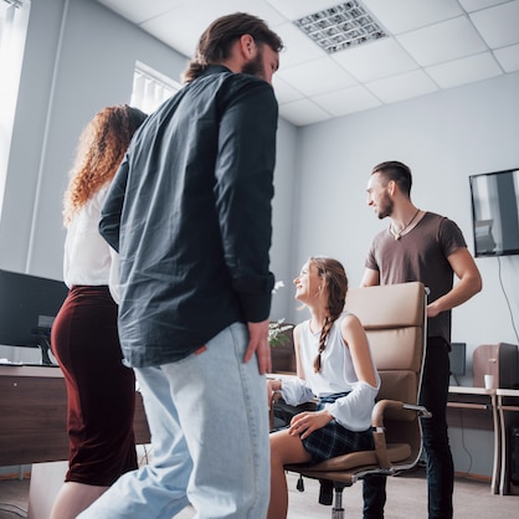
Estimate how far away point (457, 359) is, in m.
4.39
